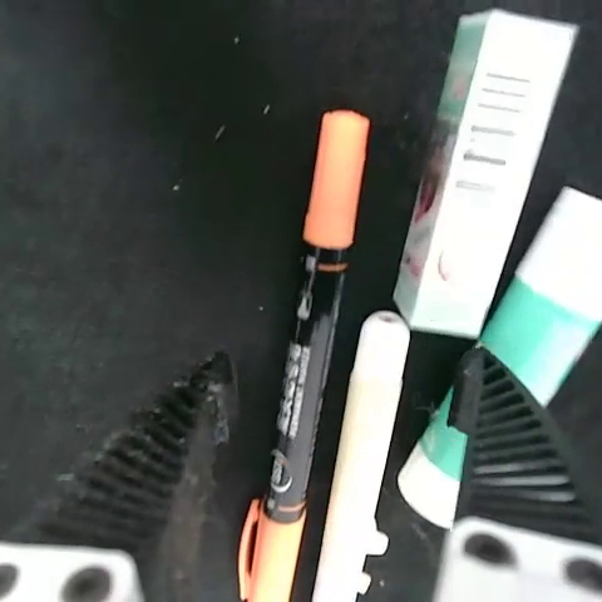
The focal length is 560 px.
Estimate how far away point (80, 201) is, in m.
0.118
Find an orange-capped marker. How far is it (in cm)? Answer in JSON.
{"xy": [274, 523], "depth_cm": 14.2}
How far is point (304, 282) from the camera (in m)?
0.121
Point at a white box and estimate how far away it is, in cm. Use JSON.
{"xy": [508, 63], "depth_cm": 9.6}
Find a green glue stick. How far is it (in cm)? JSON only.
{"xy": [592, 245], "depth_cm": 11.3}
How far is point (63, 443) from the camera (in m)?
0.141
